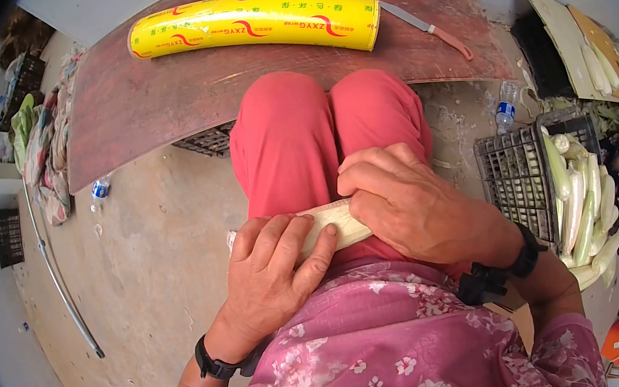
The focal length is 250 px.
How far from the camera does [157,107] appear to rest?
362mm

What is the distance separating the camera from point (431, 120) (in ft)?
2.049

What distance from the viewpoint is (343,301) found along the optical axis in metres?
0.225

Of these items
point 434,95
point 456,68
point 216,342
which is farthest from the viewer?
point 434,95

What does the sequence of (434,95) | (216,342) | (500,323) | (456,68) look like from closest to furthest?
1. (500,323)
2. (216,342)
3. (456,68)
4. (434,95)

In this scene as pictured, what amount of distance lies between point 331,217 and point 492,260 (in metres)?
0.157

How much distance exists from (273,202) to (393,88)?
0.183 m

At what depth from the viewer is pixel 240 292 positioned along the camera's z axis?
0.708 feet

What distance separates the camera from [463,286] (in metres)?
0.205

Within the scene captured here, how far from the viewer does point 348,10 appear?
0.264 m

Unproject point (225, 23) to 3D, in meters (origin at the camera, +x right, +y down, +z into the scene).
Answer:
(-0.127, -0.245, 0.282)

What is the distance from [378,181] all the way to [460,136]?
0.597 metres

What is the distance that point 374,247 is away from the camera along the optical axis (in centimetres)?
29.0

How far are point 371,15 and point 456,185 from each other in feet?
1.739

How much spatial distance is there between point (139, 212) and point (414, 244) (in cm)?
81.5

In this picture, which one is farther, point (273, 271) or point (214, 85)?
point (214, 85)

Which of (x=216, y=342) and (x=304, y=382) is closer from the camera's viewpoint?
(x=304, y=382)

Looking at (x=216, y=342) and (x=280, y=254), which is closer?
(x=280, y=254)

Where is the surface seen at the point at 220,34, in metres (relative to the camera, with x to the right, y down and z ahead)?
(-0.135, -0.233, 0.294)

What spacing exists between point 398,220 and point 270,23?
0.305 metres

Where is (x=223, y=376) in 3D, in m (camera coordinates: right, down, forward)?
(-0.109, 0.212, 0.224)

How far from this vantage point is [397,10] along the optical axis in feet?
1.128

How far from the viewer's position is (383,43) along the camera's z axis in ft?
1.135
